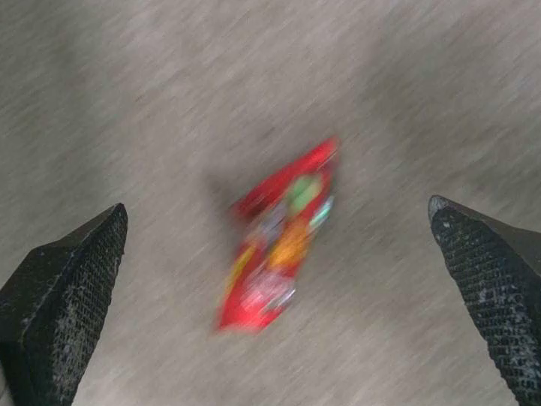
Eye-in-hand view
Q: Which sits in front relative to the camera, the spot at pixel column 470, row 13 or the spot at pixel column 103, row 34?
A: The spot at pixel column 470, row 13
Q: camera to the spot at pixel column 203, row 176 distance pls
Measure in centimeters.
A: 18.3 cm
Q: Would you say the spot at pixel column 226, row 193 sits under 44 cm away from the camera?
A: Yep
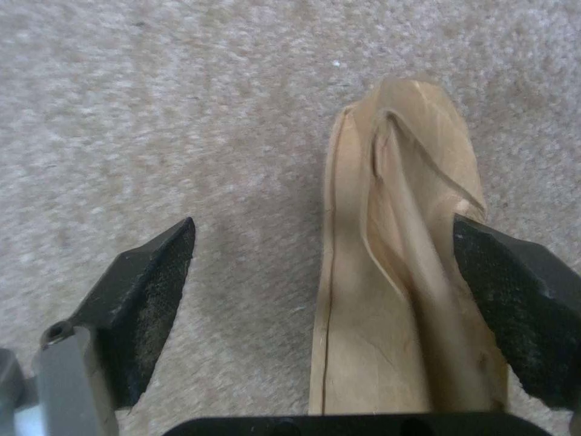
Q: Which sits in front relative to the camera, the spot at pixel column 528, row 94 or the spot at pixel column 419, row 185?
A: The spot at pixel column 419, row 185
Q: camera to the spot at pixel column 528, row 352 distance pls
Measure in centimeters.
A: 8.0 cm
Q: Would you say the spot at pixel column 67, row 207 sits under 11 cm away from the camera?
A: Nope
